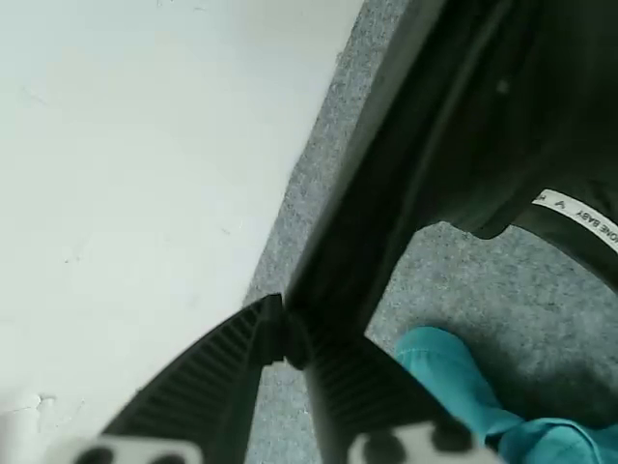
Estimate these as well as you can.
Looking through the camera, pixel (x=249, y=223) is about 44 cm away.
The z-distance from the camera to pixel (x=154, y=80) is 31 cm.
The estimated depth of pixel (x=488, y=367) from the camera is 28 cm.
Along the camera's viewing axis, pixel (x=127, y=72) is 30 cm out.
